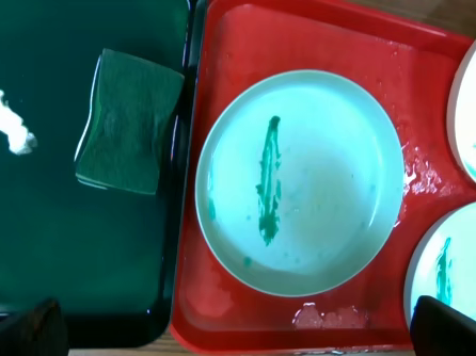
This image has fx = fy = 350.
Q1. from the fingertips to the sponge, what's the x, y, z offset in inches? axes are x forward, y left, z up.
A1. [5.1, 2.6, 4.1]

